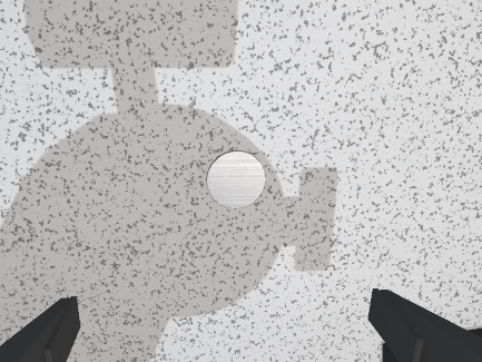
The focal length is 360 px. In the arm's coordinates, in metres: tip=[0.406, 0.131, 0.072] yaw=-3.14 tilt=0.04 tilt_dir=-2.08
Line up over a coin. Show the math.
Coin: pixel (235, 179)
Where the gripper would land: (211, 245)
Offset right in the image ≈ 0.008 m
Offset up in the image ≈ 0.027 m
Image right, in the arm's axes = (cos(yaw), sin(yaw)) = (cos(-3.14), sin(-3.14)) = (-1.000, -0.002)
Image up, in the arm's axes = (-sin(yaw), cos(yaw)) = (0.002, -1.000)
Move = offset right × image right + offset up × image up = 0.008 × (-1.000, -0.002) + 0.027 × (0.002, -1.000) = (-0.008, -0.027) m
New position = tip + move = (0.406, 0.131) + (-0.008, -0.027) = (0.398, 0.104) m
Length of the move = √((-0.008)² + (-0.027)²) = 0.028 m
Lined up already (within 0.02 m)? 0.028 ≥ 0.02, so no
